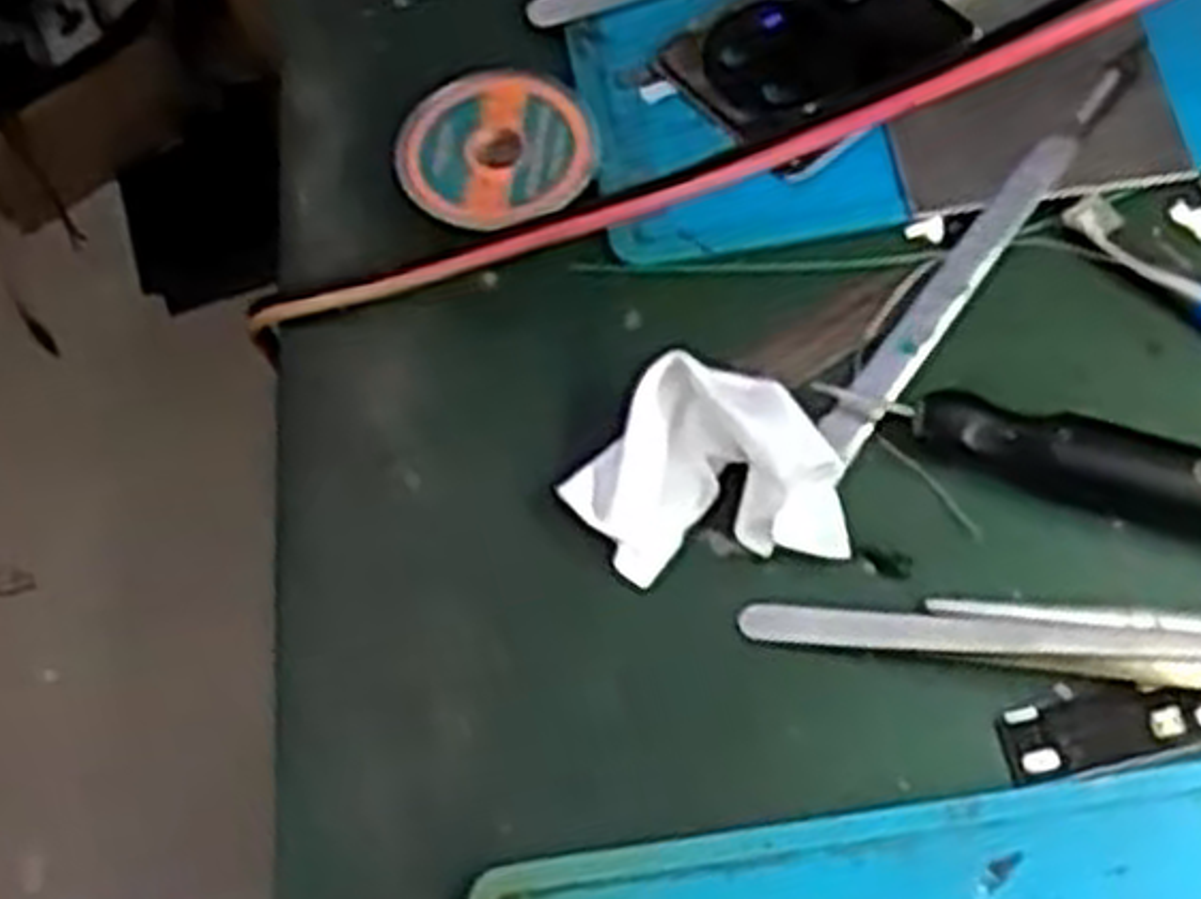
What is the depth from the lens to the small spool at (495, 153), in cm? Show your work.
Opposite edges: (392, 153), (596, 153)
Real size across the line of sight ~ 4.7 cm
Size in pixels = 596 - 392 = 204 px
Focal length ~ 1670 px
Depth = focal length * real size / size in pixels = 1670 * 4.7 / 204 = 38.5 cm
